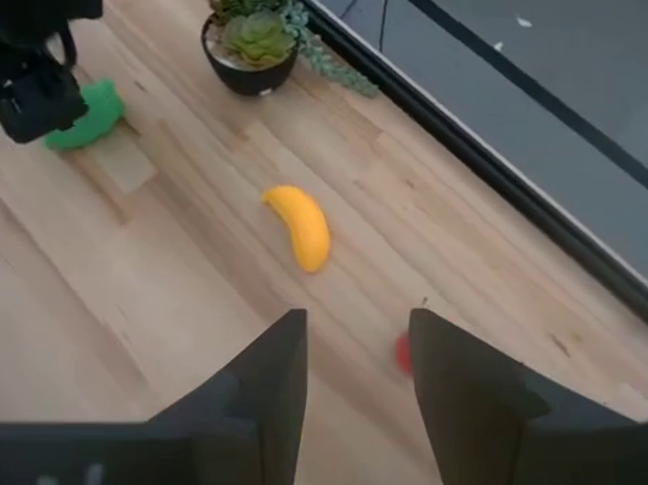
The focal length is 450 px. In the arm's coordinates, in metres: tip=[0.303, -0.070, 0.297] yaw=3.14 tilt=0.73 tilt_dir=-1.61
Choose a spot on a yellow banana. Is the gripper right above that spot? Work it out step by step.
Yellow banana: at (302, 225)
Spot straight below the gripper: (321, 392)
Error right in the picture: about -0.019 m
Error up in the picture: about 0.148 m
Picture right, in the arm's axes = (cos(yaw), sin(yaw)) = (cos(3.14), sin(3.14)) = (-1.000, 0.002)
Picture up, in the arm's axes = (-sin(yaw), cos(yaw)) = (-0.002, -1.000)
Move = error right * picture right + error up * picture up = -0.019 * (-1.000, 0.002) + 0.148 * (-0.002, -1.000) = (0.019, -0.148) m
Goal = tip + move = (0.303, -0.070) + (0.019, -0.148) = (0.322, -0.218) m
Length of the move = sqrt(0.019^2 + (-0.148)^2) = 0.149 m
Lined up (within 0.02 m)? 0.149 >= 0.02, so no
